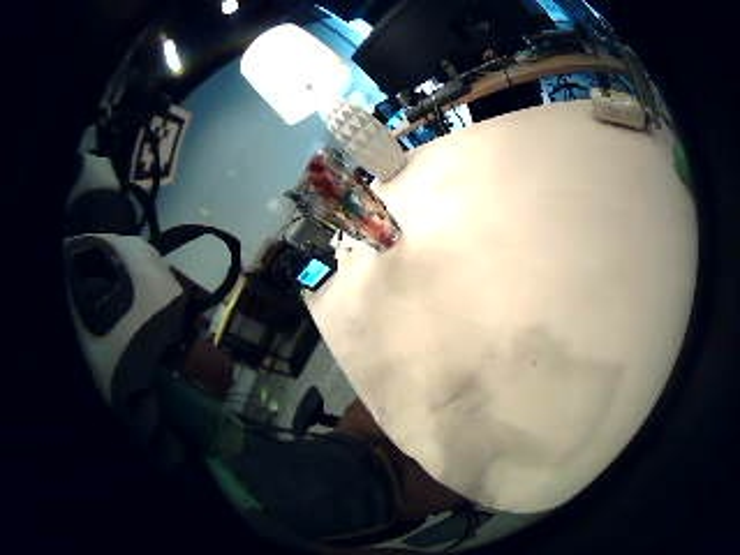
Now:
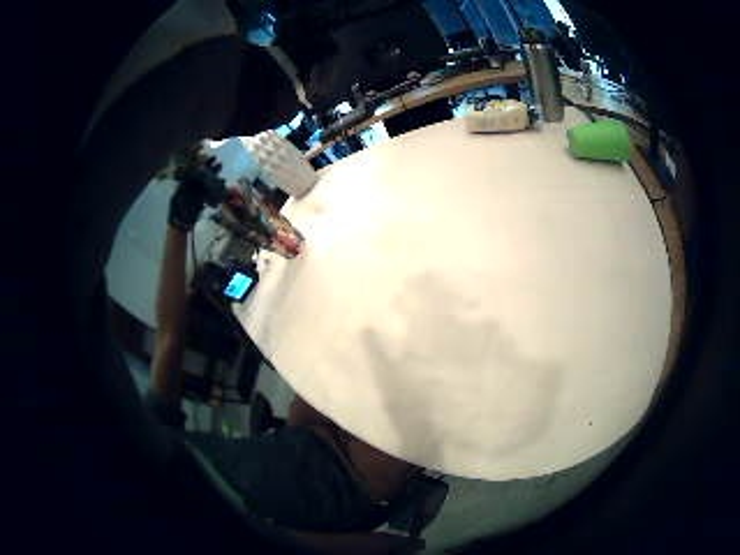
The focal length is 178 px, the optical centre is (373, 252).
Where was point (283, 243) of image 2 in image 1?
[374, 231]
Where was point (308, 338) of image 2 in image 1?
[408, 365]
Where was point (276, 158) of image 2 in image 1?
[362, 135]
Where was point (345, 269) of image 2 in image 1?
[470, 278]
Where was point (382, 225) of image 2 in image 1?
[522, 223]
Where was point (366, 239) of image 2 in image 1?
[500, 239]
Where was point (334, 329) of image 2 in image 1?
[451, 362]
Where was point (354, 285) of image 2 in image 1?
[488, 305]
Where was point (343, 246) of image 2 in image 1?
[463, 244]
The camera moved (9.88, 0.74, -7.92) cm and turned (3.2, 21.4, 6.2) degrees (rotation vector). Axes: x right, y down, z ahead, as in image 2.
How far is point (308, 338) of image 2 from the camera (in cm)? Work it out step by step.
Match in image 1: (408, 365)
Lens distortion: too large to triangulate
Estimated depth ≈ 28.8 cm
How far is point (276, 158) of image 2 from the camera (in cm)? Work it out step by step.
Match in image 1: (362, 135)
Lens distortion: too large to triangulate
Estimated depth ≈ 62.4 cm
